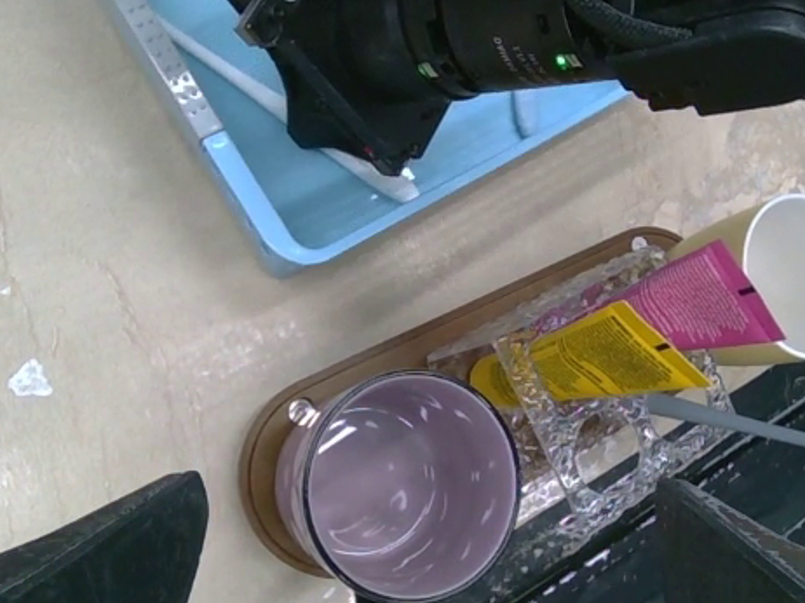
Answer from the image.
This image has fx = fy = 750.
Query: How far left/right must the TCP travel to sit in line with the tray seen at column 309, row 213? Reply in plain English.
Result: For the fingers to line up with the tray seen at column 309, row 213, the hand should shift 2.9 inches to the left.
Query: The tray seen at column 309, row 213: how far in front of the fingers, along the direction the hand points? Reply in plain English.
Result: The fingertips would draw level with the tray seen at column 309, row 213 after a forward move of 9.6 inches.
